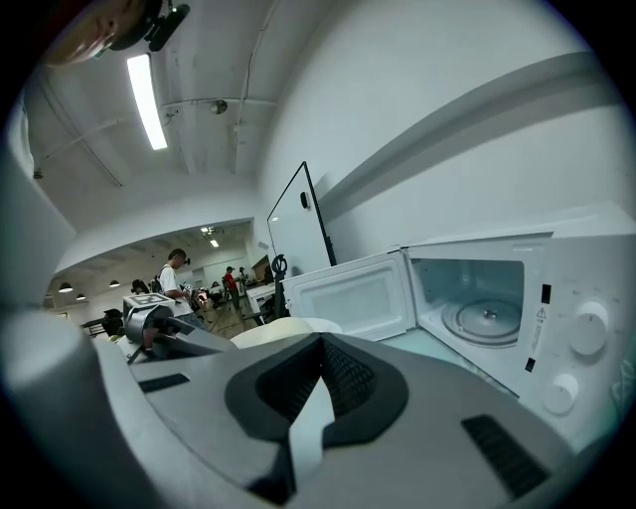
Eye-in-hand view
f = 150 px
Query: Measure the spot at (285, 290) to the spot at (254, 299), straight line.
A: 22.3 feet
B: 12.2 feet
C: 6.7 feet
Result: C
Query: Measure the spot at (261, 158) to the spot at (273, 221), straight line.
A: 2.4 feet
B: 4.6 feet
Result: B
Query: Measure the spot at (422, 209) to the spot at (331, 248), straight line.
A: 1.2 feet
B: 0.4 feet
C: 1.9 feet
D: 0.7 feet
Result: C
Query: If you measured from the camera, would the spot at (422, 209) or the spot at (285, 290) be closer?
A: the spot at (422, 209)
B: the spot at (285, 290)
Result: B
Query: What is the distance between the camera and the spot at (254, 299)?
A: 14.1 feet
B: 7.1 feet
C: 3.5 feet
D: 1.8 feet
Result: B
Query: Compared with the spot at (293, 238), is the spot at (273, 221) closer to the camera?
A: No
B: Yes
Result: A
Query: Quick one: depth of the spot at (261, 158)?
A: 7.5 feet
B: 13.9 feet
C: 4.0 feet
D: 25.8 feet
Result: A
